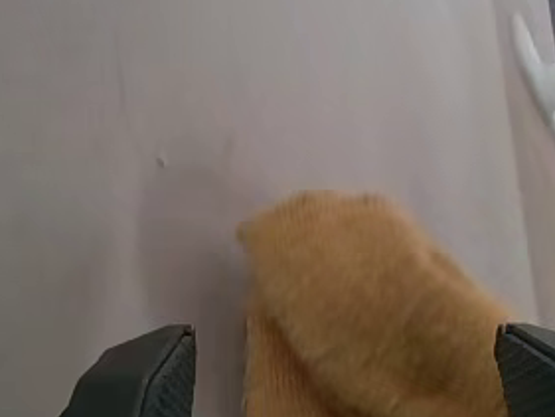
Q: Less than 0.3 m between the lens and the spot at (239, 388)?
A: yes
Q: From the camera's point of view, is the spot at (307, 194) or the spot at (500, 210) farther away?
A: the spot at (500, 210)
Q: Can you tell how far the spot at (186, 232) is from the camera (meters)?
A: 0.140 m
